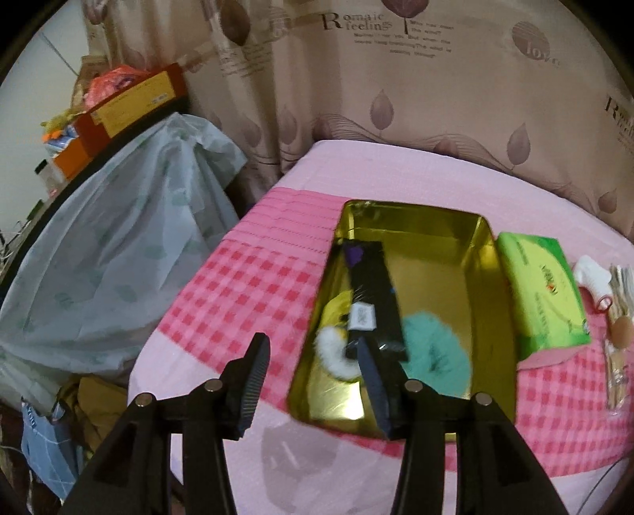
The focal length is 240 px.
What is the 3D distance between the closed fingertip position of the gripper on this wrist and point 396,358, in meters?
0.075

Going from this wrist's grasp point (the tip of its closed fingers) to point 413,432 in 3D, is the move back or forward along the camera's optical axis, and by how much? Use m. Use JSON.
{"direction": "back", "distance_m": 0.077}

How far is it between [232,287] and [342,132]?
1.387ft

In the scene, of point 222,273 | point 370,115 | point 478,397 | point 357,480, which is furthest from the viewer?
point 370,115

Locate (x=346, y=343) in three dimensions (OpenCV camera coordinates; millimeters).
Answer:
(25, 51, 173)

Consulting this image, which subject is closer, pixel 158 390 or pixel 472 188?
pixel 158 390

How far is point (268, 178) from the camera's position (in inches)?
22.99

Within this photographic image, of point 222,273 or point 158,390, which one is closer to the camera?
point 158,390

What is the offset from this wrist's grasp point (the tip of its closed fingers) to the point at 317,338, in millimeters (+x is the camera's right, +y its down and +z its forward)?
(4, 17, 57)

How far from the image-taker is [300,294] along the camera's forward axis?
26.3 centimetres

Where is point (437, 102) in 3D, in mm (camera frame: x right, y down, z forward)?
(232, -320, 327)

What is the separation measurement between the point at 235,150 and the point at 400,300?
2.205 feet

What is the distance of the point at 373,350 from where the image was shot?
10.1 cm

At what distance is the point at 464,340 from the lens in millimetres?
197

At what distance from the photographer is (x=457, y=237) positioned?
259 mm

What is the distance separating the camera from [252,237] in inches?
12.98

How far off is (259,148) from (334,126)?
181 millimetres

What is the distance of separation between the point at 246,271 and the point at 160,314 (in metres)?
0.500

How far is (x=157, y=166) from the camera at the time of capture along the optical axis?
1.696ft

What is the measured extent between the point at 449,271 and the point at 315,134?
0.453 metres

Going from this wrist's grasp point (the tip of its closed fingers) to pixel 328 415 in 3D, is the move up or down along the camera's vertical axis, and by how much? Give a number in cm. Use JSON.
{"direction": "down", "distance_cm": 8.5}

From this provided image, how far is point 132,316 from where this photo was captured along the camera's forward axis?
1.794 feet

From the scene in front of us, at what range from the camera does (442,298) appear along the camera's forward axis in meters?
0.229

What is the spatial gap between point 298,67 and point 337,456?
0.588 meters

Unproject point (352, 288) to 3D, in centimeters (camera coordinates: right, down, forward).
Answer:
(3.4, 1.3, 21.0)

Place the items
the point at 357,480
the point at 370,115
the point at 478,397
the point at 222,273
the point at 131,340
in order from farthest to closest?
the point at 131,340, the point at 370,115, the point at 222,273, the point at 357,480, the point at 478,397

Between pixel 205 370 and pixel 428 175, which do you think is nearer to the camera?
pixel 205 370
